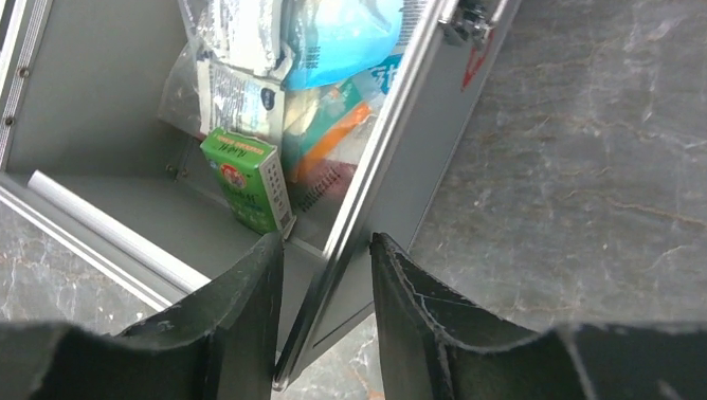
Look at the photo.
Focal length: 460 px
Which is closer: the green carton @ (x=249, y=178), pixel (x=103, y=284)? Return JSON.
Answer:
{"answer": "green carton @ (x=249, y=178)"}
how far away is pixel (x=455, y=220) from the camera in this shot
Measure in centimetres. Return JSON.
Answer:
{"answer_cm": 23.1}
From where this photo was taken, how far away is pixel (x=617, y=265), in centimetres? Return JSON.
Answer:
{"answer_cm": 20.8}
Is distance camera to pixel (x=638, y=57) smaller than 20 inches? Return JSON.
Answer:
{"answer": true}
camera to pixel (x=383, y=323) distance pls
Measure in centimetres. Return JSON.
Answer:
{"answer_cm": 11.2}
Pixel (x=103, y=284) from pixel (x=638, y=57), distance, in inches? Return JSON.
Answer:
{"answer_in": 13.4}
